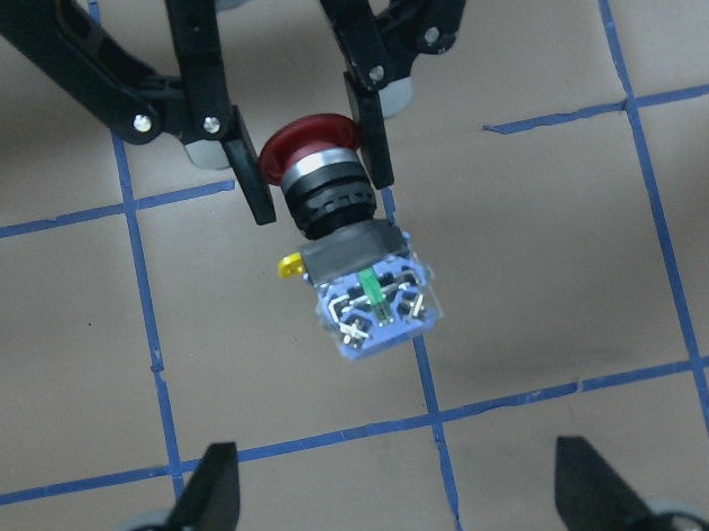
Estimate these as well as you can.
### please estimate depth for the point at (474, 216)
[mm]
480 millimetres.

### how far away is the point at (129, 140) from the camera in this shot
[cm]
15.9 centimetres.

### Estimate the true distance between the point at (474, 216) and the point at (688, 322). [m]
0.213 metres.

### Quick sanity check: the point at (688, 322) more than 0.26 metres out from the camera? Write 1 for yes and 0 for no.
1

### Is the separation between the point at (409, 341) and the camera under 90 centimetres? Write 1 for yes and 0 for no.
1

